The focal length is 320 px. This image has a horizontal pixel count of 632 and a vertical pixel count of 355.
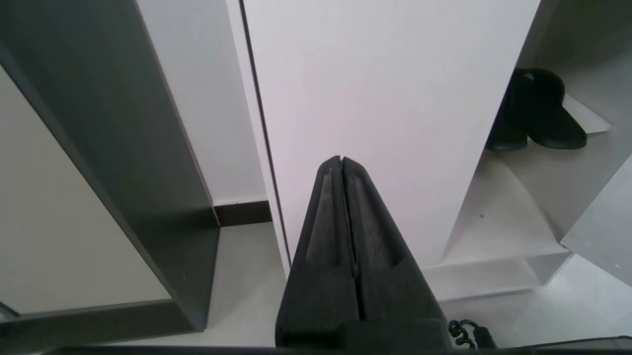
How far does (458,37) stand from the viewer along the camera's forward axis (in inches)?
10.93

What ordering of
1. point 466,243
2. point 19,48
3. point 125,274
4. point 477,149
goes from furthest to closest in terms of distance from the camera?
1. point 466,243
2. point 125,274
3. point 477,149
4. point 19,48

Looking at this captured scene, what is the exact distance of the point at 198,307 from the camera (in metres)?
0.604

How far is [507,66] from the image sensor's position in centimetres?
30.1

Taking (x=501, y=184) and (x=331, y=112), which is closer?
(x=331, y=112)

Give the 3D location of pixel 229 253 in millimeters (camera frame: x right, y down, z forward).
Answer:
(-190, 161, 747)

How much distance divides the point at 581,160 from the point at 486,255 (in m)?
0.206

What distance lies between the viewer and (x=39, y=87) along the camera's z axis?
27.6cm

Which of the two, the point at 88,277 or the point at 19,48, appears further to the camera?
the point at 88,277

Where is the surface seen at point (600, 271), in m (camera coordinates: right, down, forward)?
(0.586, 0.179, 0.657)

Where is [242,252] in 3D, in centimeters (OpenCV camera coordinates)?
(-16.0, 15.8, 74.4)

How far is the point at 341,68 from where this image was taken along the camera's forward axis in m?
0.284

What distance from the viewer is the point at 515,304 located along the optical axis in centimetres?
62.7

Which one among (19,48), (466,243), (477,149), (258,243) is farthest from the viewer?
(258,243)

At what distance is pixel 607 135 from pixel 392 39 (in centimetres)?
39.4

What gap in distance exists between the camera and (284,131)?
32.3cm

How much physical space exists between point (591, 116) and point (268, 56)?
18.84 inches

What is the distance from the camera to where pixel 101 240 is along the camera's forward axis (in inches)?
15.84

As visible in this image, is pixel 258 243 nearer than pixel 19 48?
No

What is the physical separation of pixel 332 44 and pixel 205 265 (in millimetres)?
540

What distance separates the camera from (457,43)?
0.922ft

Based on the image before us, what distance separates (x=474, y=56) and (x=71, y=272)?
1.806 ft
